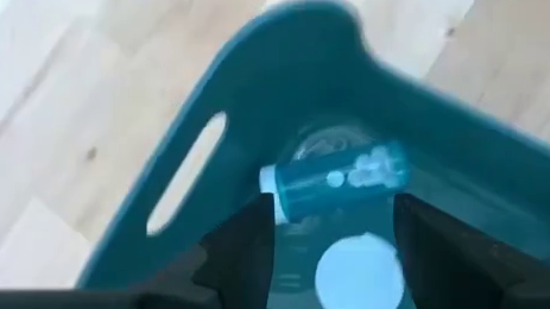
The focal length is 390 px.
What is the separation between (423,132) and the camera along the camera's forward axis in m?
0.16

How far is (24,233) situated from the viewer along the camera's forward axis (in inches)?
8.36

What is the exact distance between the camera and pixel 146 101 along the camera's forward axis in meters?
0.21

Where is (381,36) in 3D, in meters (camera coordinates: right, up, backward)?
(0.054, 0.060, -0.190)

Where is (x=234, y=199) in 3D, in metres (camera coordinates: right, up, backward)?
(-0.017, -0.020, -0.173)

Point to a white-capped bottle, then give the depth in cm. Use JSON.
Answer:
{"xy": [360, 279], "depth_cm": 11.5}

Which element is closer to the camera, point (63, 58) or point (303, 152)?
point (303, 152)

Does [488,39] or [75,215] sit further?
[75,215]

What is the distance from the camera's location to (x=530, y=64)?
6.80 inches

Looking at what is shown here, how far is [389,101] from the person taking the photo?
0.492 feet

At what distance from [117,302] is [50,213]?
204 mm

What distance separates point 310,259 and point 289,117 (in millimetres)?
66

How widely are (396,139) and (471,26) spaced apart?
70mm

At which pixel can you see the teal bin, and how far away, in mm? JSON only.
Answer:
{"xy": [273, 52], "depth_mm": 127}

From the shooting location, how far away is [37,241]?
21.0 cm

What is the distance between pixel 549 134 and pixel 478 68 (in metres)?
0.04

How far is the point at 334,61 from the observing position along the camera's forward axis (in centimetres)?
13.9

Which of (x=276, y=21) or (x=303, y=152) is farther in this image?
(x=303, y=152)

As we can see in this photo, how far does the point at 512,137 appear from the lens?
0.12 meters
